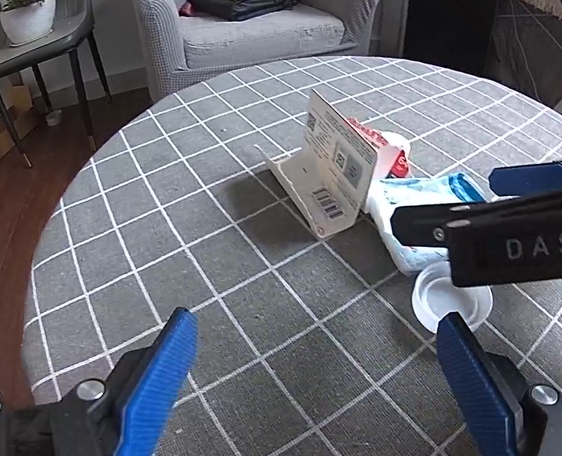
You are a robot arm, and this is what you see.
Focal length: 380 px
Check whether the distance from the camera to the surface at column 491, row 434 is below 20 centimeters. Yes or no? Yes
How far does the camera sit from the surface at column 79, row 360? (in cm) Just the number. 16.3
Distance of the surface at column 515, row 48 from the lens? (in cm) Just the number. 128.6
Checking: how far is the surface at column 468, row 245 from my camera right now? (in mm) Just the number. 100
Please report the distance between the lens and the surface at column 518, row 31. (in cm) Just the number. 123.2
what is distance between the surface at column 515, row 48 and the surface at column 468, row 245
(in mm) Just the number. 1706
